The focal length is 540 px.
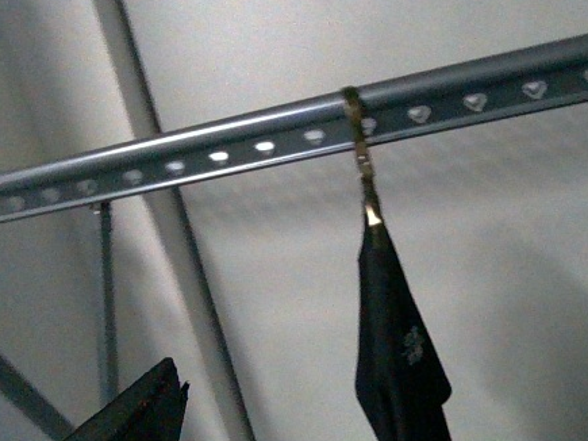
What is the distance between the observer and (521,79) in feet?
1.616

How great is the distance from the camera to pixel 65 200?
0.637 meters

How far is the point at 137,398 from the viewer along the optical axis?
0.288 ft

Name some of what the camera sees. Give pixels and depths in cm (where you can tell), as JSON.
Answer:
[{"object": "shirt", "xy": [406, 429]}, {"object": "rail", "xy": [481, 103], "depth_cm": 50.0}]

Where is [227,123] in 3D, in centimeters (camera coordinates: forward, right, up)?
(55.8, -6.6, 9.7)

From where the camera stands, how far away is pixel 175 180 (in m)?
0.589

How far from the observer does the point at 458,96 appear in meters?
0.504

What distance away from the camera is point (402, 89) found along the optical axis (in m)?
0.502

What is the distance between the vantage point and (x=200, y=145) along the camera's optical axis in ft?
1.869

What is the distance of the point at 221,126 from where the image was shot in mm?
559
